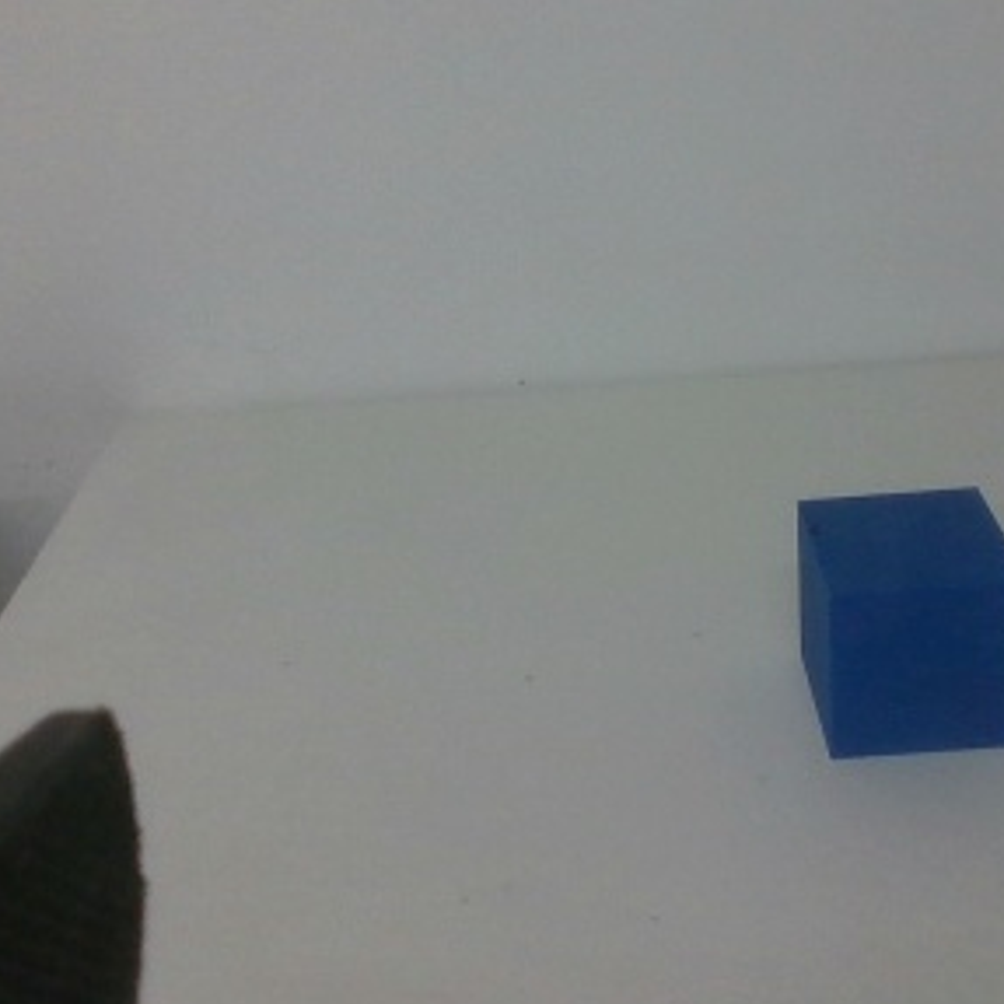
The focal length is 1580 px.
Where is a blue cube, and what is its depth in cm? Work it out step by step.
Pixel: (911, 575)
Edges: (906, 493), (924, 751)
Apparent size = sqrt((924 - 906)**2 + (751 - 493)**2) = 259 px
True size ~ 7.1 cm
Depth = focal length * true size / apparent size = 1580 * 7.1 / 259 = 43.3 cm
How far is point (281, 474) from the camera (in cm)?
61.6
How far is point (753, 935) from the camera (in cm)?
36.7
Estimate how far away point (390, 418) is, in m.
0.656
